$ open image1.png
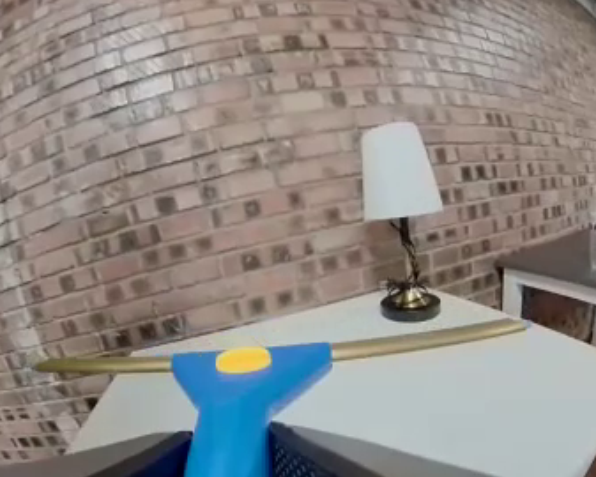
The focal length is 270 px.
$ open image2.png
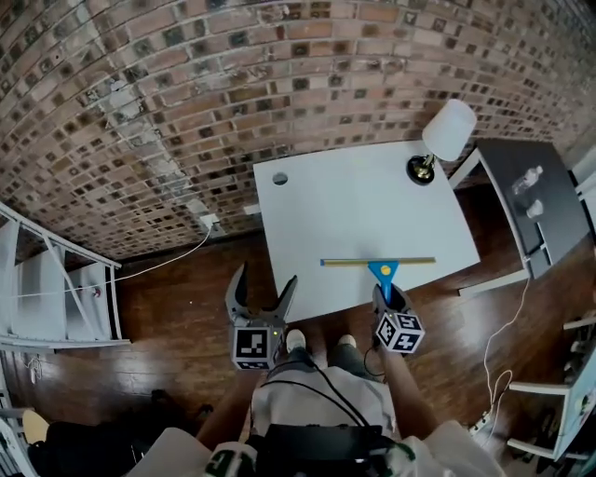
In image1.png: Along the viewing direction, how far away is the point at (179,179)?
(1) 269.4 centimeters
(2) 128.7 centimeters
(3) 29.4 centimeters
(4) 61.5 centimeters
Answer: 4
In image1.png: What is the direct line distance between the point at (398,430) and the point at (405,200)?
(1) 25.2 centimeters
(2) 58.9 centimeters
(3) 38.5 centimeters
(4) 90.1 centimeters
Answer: 3
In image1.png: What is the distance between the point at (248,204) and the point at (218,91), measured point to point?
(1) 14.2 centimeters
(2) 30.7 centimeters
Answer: 2
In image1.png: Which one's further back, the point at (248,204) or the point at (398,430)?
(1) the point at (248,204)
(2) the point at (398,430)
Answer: 1
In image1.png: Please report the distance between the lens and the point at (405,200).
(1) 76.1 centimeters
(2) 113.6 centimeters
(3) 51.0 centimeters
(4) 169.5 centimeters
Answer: 3
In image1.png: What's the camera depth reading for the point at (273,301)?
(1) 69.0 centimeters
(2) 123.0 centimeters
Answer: 1
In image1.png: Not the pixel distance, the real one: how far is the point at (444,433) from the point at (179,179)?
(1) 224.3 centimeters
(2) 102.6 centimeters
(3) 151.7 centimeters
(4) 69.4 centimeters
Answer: 4
